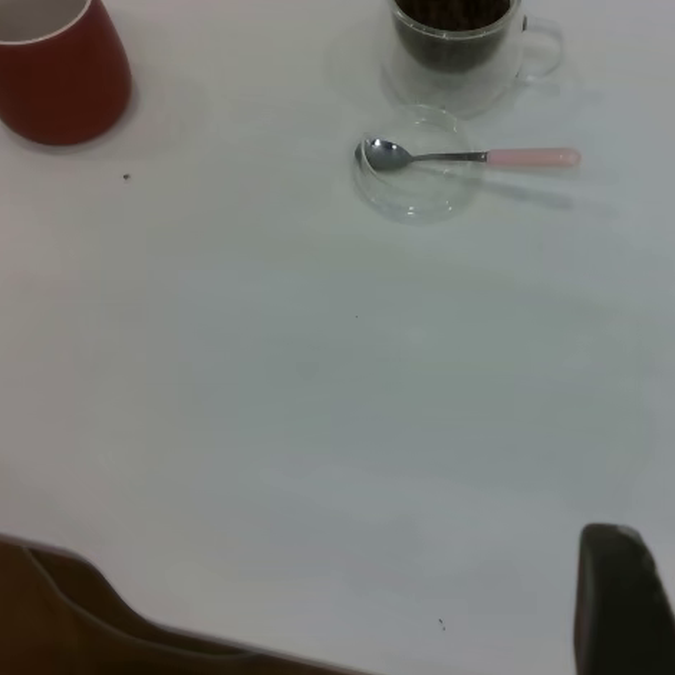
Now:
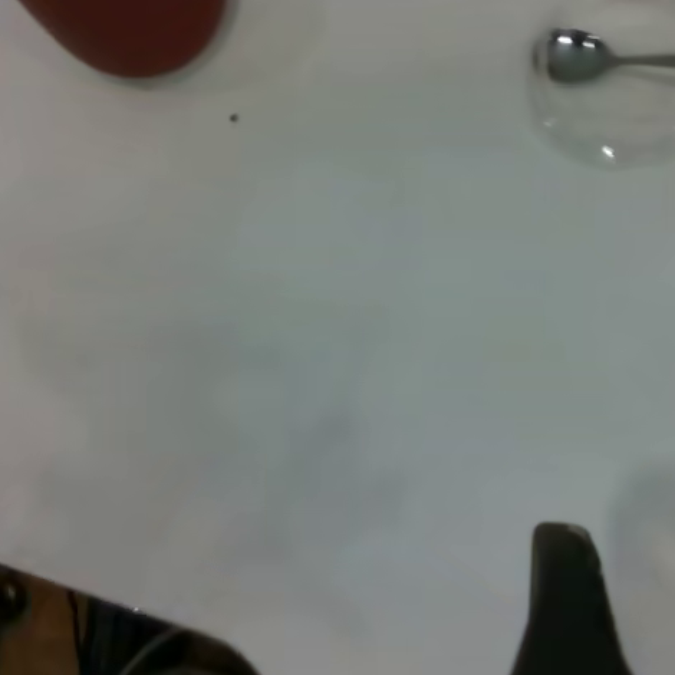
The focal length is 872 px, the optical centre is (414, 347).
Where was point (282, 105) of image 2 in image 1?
[167, 175]
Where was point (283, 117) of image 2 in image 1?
[167, 182]
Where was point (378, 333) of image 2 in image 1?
[237, 325]
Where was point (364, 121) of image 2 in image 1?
[231, 187]
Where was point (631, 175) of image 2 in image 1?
[424, 225]
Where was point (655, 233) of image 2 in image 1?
[442, 259]
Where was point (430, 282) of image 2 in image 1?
[279, 290]
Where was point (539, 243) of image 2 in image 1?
[361, 265]
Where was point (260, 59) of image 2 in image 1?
[151, 146]
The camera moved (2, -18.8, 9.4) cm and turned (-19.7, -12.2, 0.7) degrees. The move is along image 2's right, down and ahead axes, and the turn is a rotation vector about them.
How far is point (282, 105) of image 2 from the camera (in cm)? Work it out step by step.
Match in image 1: (167, 175)
Lens distortion: small
Without the rotation = (167, 175) rotated by (19.7, 12.2, -0.7) degrees = (336, -158)
Parallax in y = -158 - 105 = -263 px
Pixels from centre = -158 - 347 = -505 px
Depth = (focal length * move down - pixels from centre * move ahead) / parallax = (872 * (-18.8) - (-505) * 9.4) / (-263) = (-16393.6 - (-4747)) / (-263) = -11646.6 / (-263) = 44.3 cm
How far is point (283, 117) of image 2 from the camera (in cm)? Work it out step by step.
Match in image 1: (167, 182)
Lens distortion: small
Without the rotation = (167, 182) rotated by (19.7, 12.2, -0.7) degrees = (337, -149)
Parallax in y = -149 - 117 = -266 px
Pixels from centre = -149 - 347 = -496 px
Depth = (focal length * move down - pixels from centre * move ahead) / parallax = (872 * (-18.8) - (-496) * 9.4) / (-266) = (-16393.6 - (-4662.4)) / (-266) = -11731.2 / (-266) = 44.1 cm
